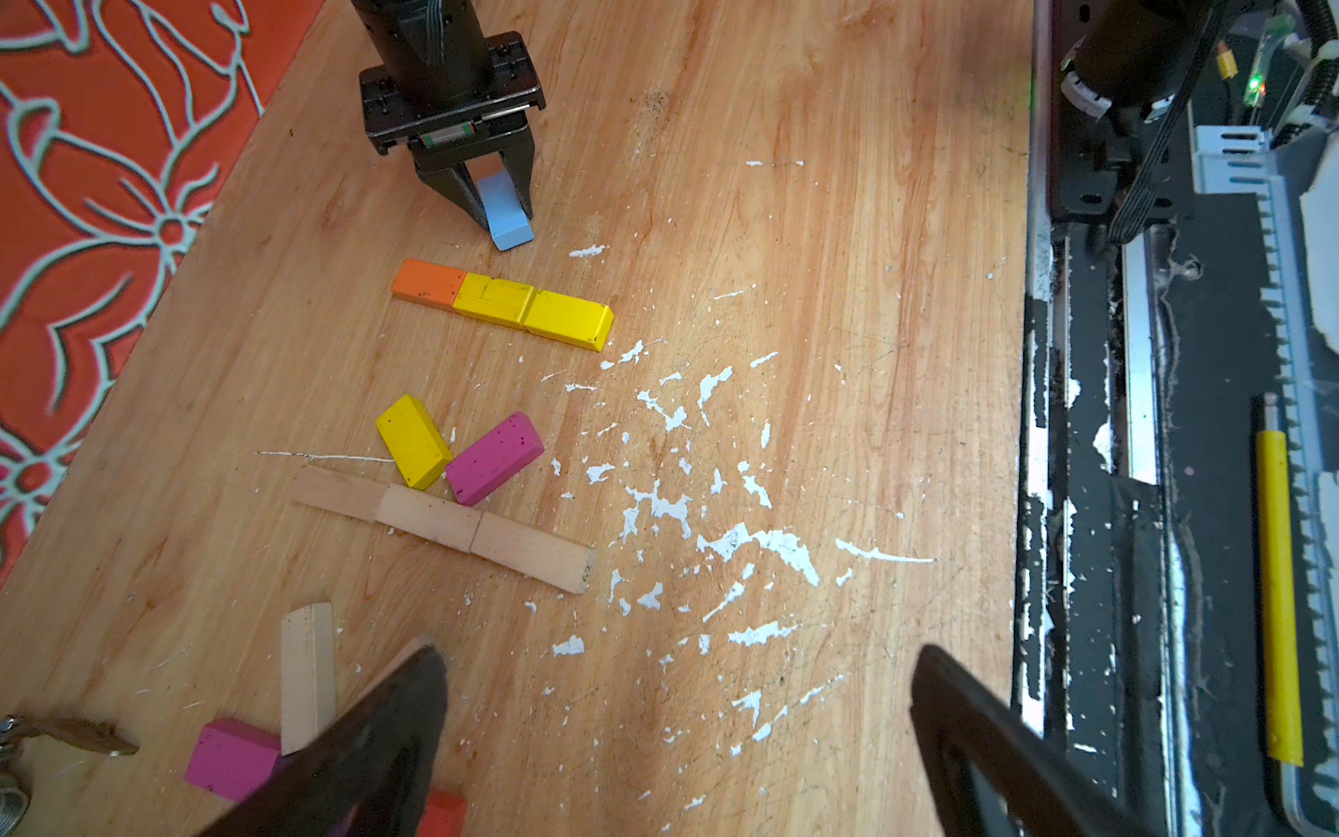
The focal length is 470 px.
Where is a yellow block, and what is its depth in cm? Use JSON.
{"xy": [420, 451], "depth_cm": 31.9}
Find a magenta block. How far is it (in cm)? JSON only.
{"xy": [509, 446], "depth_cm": 30.6}
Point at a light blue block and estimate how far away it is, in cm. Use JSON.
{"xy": [509, 224], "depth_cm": 35.8}
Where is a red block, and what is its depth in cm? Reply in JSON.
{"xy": [439, 809], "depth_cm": 25.2}
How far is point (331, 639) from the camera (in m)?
0.304
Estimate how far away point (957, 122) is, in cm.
33.1
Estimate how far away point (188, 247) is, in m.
0.454
